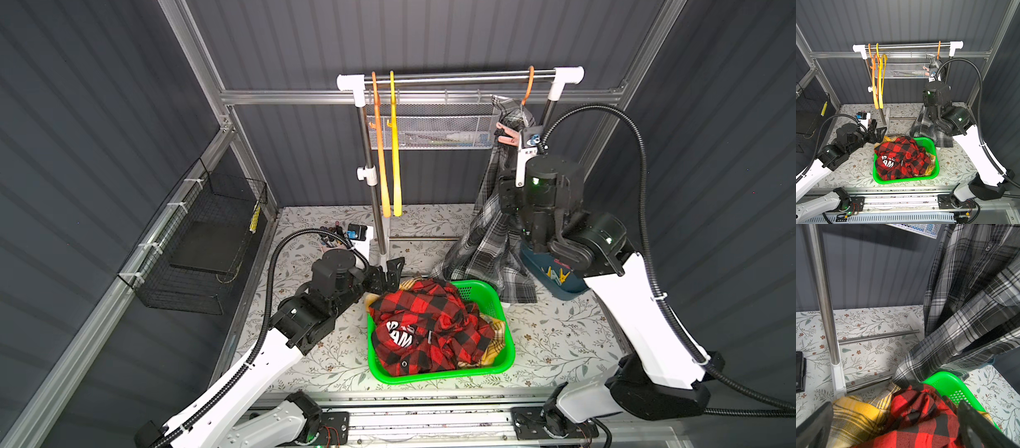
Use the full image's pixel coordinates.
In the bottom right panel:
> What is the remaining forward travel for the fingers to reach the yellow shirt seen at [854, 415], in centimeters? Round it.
roughly 9 centimeters
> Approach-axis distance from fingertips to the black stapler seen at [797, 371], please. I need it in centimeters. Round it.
roughly 19 centimeters
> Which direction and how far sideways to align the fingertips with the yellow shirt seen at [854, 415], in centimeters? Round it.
left by 8 centimeters
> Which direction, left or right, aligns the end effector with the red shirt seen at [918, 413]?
right
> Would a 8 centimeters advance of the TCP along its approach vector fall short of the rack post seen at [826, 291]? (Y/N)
Y
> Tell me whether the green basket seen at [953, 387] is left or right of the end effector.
right
